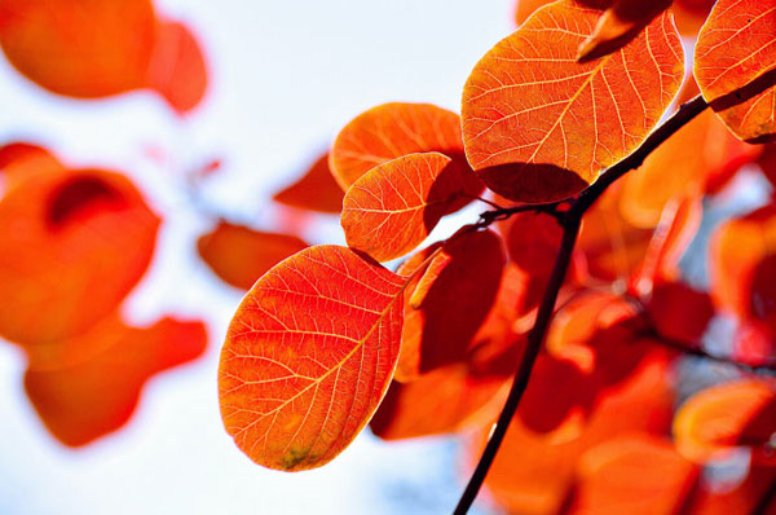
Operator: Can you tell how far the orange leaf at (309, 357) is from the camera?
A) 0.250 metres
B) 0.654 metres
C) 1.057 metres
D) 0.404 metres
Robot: A) 0.250 metres
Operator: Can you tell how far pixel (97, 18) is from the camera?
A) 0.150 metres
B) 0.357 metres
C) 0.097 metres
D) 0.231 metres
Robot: B) 0.357 metres
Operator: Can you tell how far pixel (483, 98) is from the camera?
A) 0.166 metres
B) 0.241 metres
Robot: B) 0.241 metres
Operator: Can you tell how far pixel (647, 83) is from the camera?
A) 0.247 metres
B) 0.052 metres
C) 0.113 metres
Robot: A) 0.247 metres
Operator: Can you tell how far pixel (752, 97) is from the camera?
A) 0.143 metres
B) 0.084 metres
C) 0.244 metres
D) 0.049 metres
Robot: C) 0.244 metres
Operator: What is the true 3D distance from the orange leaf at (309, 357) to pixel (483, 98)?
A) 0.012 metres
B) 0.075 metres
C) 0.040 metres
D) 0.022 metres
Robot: B) 0.075 metres
